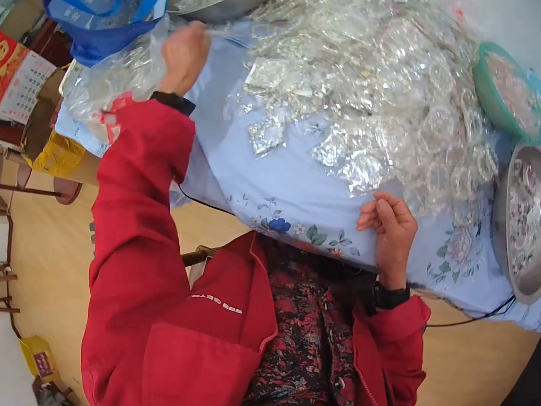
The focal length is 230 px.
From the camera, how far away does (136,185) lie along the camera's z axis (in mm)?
268

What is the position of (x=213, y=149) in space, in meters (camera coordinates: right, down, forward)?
(-0.101, -0.097, 0.398)

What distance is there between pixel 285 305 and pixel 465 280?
388 millimetres

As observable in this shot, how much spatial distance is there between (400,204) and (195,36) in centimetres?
39.8

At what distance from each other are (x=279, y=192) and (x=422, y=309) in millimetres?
312

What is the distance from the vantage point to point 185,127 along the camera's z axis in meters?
0.299

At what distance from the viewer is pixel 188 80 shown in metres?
0.297

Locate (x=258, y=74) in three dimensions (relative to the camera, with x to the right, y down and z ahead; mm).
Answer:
(-19, -234, 373)

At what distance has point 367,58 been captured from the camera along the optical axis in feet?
1.055

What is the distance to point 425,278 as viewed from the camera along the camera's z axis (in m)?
0.335

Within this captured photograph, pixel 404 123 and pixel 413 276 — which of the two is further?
pixel 413 276

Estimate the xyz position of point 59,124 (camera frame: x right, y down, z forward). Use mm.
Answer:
(-710, -275, 500)

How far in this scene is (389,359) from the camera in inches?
9.94

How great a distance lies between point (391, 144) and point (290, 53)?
0.242m

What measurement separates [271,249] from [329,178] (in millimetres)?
223

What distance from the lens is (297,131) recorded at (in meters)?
0.380

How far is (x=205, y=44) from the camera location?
300 millimetres

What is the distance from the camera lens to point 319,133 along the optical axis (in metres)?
0.385

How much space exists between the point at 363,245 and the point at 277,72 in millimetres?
332

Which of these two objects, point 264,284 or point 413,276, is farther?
point 413,276
